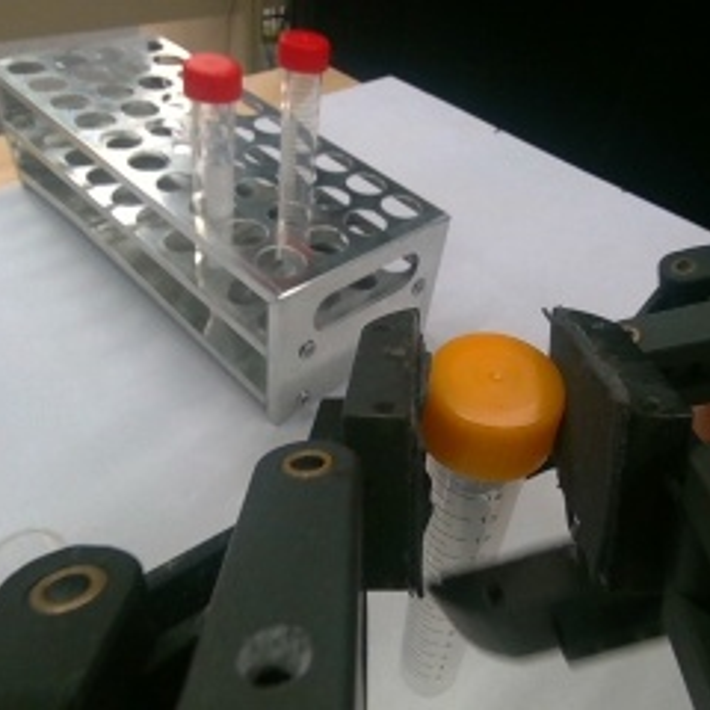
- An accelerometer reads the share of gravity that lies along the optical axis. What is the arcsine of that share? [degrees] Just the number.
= 44
